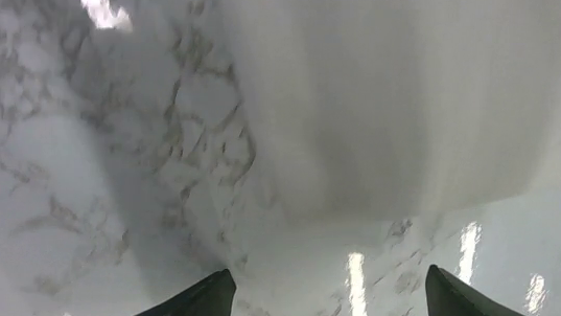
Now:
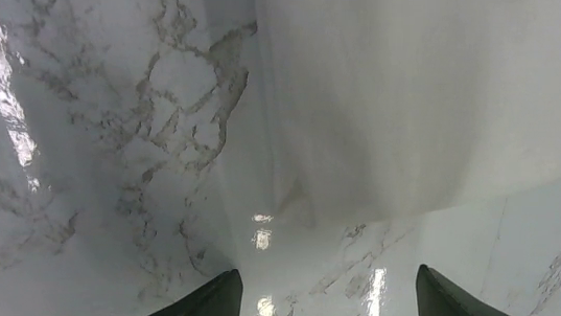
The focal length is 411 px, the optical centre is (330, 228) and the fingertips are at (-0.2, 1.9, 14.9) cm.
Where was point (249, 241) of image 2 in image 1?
[290, 244]
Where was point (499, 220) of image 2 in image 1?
out of view
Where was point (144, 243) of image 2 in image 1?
[191, 252]
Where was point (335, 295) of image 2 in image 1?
[384, 291]
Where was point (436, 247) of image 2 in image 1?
[496, 241]
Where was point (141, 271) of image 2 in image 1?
[191, 275]
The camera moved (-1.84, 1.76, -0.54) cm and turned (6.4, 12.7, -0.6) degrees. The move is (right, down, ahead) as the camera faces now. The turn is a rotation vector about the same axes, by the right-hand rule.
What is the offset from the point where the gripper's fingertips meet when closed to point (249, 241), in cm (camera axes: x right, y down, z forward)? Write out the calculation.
In image 1: (290, 244)
Lens distortion: small
With the camera's turn undone = (290, 244) rotated by (-6.4, -12.7, 0.6) degrees = (193, 292)
Disparity in x = 193 - 249 = -56 px
Pixels from centre = 193 - 330 = -137 px
Depth = (focal length × move right - pixels from centre × move ahead) / disparity = (411 × (-1.84) - (-137) × (-0.54)) / (-56) = (-756.24 - 73.98) / (-56) = -830.22 / (-56) = 14.8 cm
Right of the camera = (x - centre x) × depth / focal length = (249 - 330) × 14.8 / 411 = -2.9 cm
Down from the camera = (y - centre y) × depth / focal length = (241 - 228) × 14.8 / 411 = 0.5 cm
From the fingertips = (right, down, depth) - fingertips = (-2.9, 0.5, 14.8) - (-0.2, 1.9, 14.9) = (-2.7, -1.4, -0.1) cm
Between the fingers? maybe
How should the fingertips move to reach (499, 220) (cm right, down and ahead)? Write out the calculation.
In image 1: out of view, so can't triangulate
Depth by eye ≈ 20.2 cm
Right of the camera = (x - centre x) × depth / focal length = (499 - 330) × 20.2 / 411 = 8.3 cm
Down from the camera = (y - centre y) × depth / focal length = (220 - 228) × 20.2 / 411 = -0.4 cm
From the fingertips = (right, down, depth) - fingertips = (8.3, -0.4, 20.2) - (-0.2, 1.9, 14.9) = (8.5, -2.3, 5.3) cm
Between the fingers? no
